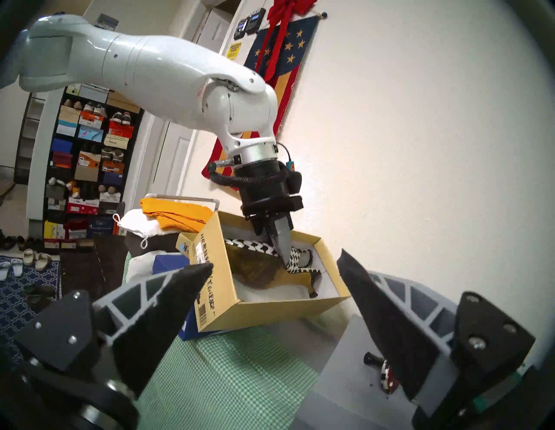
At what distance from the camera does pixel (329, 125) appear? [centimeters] 60.5 centimeters
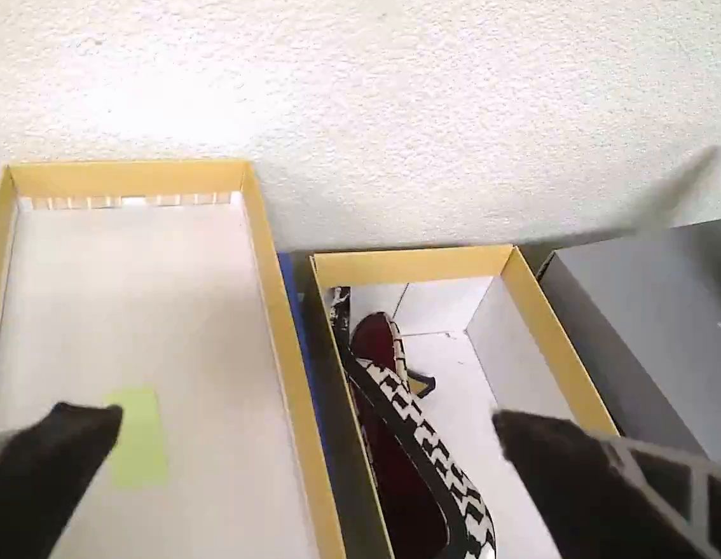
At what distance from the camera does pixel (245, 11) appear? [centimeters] 31.2 centimeters
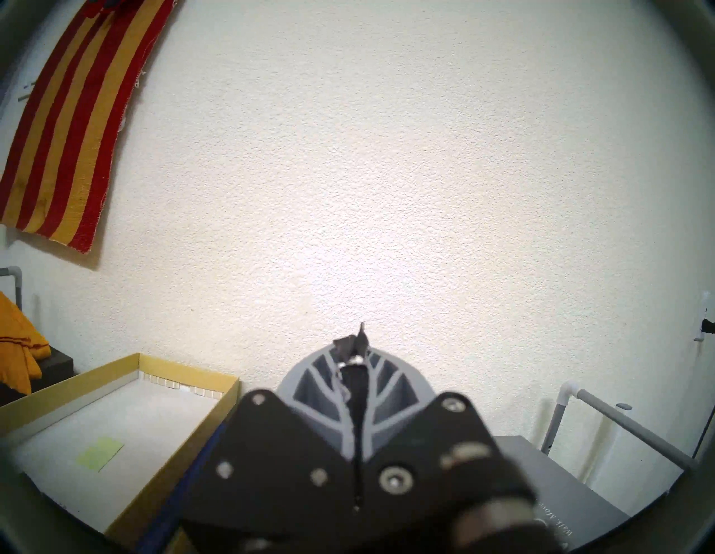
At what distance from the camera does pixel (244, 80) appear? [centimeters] 33.6 centimeters
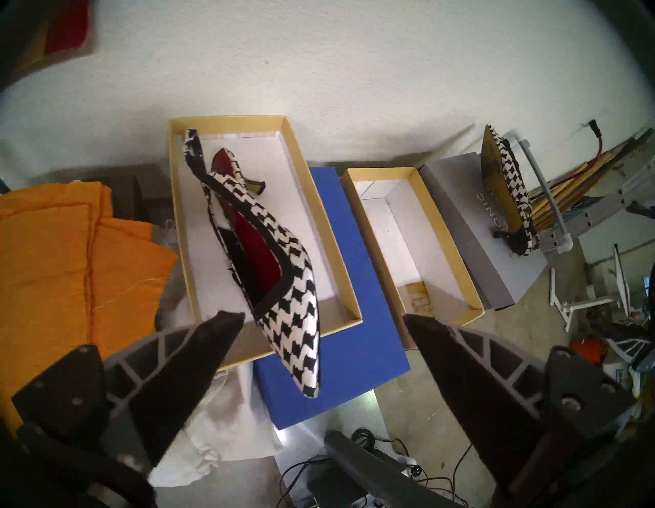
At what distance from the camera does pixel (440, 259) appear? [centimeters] 42.2 centimeters
